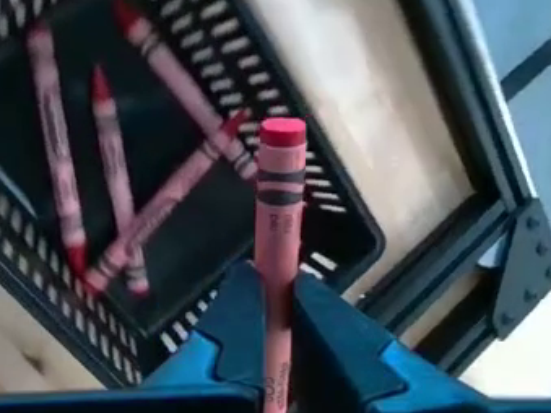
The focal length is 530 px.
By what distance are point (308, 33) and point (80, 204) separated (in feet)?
0.41

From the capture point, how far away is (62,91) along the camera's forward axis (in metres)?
0.19

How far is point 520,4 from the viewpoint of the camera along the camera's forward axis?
145.9 cm

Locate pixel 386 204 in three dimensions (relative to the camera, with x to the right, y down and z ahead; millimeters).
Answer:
(57, -1, 282)

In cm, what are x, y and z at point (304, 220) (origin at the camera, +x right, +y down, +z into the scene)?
(1.2, 0.6, 23.4)

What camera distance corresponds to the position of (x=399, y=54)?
0.27 metres

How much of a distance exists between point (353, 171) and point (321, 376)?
19.7cm

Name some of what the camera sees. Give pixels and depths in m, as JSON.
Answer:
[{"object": "red crayon", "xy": [275, 260], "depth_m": 0.100}]

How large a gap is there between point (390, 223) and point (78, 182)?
0.534 ft

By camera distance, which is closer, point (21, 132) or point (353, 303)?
point (21, 132)

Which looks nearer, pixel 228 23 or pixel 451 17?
pixel 228 23

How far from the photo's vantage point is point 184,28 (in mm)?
192

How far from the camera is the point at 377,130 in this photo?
0.883 feet

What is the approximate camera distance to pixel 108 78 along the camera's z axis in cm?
19.7

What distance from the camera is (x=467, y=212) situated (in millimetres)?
302

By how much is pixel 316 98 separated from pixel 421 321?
14.3 centimetres

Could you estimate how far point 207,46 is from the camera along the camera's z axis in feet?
0.62

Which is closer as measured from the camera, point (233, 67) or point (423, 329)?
point (233, 67)
